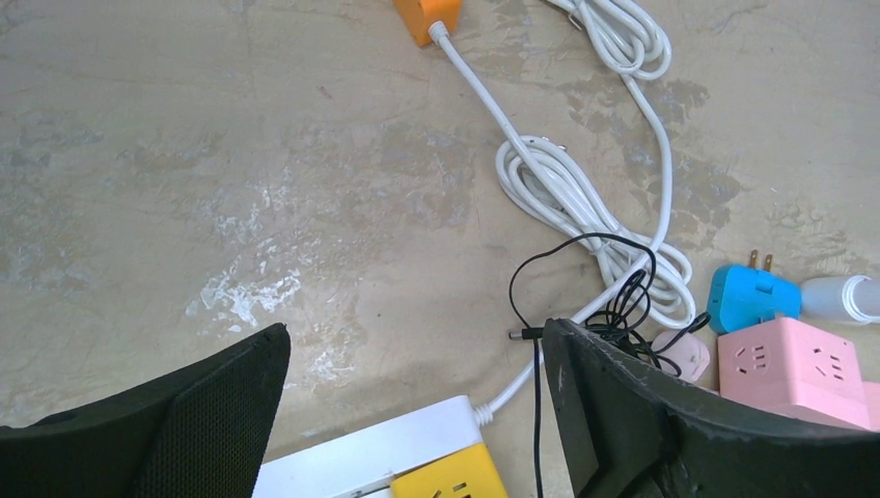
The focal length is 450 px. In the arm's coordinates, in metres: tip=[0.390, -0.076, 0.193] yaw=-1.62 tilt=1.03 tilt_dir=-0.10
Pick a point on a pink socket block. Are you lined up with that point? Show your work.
Pink socket block: pixel (790, 374)
Going straight down, the gripper lands at: (409, 331)
Error right in the image ≈ 0.237 m
Error up in the image ≈ -0.025 m
Image right, in the arm's axes = (cos(yaw), sin(yaw)) = (cos(-1.62), sin(-1.62)) = (-0.049, -0.999)
Image up, in the arm's axes = (-sin(yaw), cos(yaw)) = (0.999, -0.049)
Move = error right × image right + error up × image up = 0.237 × (-0.049, -0.999) + (-0.025) × (0.999, -0.049) = (-0.037, -0.236) m
Goal = tip + move = (0.390, -0.076) + (-0.037, -0.236) = (0.353, -0.312) m
Distance to move = √((-0.037)² + (-0.236)²) = 0.239 m
Lined up (within 0.02 m)? 0.239 ≥ 0.02, so no
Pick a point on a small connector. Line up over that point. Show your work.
Small connector: pixel (752, 296)
Going straight down, the gripper lands at: (409, 331)
Error right in the image ≈ 0.261 m
Error up in the image ≈ 0.029 m
Image right, in the arm's axes = (cos(yaw), sin(yaw)) = (cos(-1.62), sin(-1.62)) = (-0.049, -0.999)
Image up, in the arm's axes = (-sin(yaw), cos(yaw)) = (0.999, -0.049)
Move = error right × image right + error up × image up = 0.261 × (-0.049, -0.999) + 0.029 × (0.999, -0.049) = (0.016, -0.262) m
Goal = tip + move = (0.390, -0.076) + (0.016, -0.262) = (0.406, -0.338) m
Distance to move = √(0.016² + (-0.262)²) = 0.262 m
Already lined up (within 0.02 m)? 0.262 ≥ 0.02, so no
